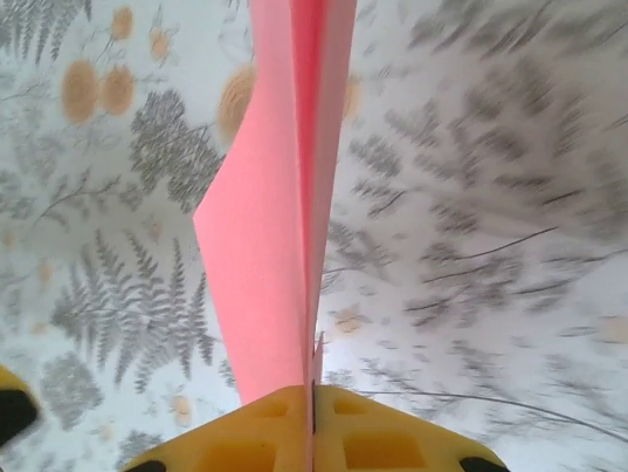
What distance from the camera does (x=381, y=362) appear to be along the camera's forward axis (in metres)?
0.192

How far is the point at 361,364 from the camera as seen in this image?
19.7 cm

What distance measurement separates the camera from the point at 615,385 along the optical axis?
150mm

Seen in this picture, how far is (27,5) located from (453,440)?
39.8 centimetres

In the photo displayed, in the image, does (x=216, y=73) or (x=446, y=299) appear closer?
(x=446, y=299)

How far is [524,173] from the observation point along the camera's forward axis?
0.161 meters

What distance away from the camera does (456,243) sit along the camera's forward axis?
0.572ft

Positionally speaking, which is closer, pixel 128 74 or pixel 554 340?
pixel 554 340

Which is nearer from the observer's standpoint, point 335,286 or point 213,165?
point 335,286

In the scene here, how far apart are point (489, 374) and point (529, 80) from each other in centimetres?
10.6

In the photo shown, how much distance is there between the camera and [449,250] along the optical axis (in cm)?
17.6

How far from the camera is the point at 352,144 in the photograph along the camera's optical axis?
195 millimetres

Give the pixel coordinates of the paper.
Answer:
(283, 221)

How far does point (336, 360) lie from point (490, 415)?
66mm

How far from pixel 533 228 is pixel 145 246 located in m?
0.206

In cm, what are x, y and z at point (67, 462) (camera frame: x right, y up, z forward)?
(-17.7, -16.2, 32.1)

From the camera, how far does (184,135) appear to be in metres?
0.246

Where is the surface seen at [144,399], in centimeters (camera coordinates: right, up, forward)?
(-10.3, -9.9, 27.3)
